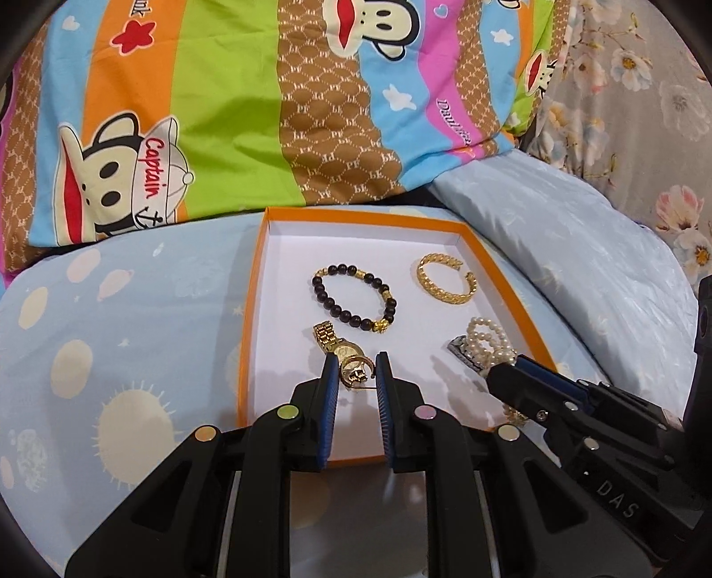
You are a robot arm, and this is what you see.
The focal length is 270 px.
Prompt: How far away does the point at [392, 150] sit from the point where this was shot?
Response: 13.1 inches

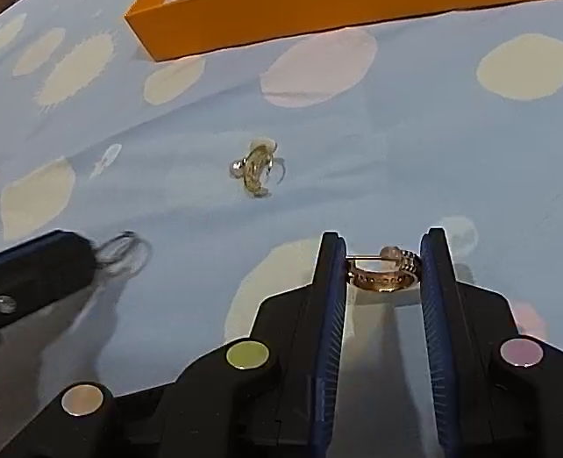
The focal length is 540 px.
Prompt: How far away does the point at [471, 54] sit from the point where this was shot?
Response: 6.9 inches

